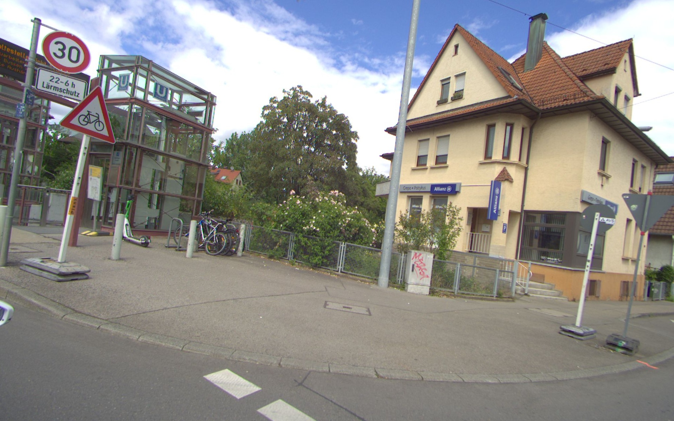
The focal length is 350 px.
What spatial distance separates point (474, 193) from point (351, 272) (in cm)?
882

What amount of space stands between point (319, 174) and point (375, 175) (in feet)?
117

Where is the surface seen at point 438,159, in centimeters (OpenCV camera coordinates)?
(517, -303, 1792)

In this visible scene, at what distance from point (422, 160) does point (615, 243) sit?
9788mm

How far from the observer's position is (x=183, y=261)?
7.75 metres

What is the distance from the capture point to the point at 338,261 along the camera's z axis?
1043cm

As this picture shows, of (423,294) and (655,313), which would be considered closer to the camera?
(423,294)

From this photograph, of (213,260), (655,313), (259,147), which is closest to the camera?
(213,260)

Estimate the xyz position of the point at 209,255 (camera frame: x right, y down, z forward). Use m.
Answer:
(-3.42, 0.90, 9.18)

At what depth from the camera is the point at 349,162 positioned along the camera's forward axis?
44.9 m

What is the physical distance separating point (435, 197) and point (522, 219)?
4164mm

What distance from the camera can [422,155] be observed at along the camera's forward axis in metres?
18.7

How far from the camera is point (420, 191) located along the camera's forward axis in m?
18.3

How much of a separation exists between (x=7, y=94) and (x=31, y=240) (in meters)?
12.8

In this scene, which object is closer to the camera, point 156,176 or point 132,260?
point 132,260

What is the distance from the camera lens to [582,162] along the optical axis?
1375 cm

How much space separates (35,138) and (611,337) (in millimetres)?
23478

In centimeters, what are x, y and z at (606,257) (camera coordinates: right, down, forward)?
(1208, 164, 1562)

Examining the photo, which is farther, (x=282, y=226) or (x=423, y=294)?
(x=282, y=226)

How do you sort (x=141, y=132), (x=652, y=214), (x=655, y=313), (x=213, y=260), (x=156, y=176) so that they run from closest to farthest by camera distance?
(x=652, y=214)
(x=213, y=260)
(x=141, y=132)
(x=156, y=176)
(x=655, y=313)

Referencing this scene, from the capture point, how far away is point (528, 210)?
15.3 metres

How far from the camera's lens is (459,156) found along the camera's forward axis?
16.7m

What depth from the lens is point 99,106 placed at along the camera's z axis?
5133 mm
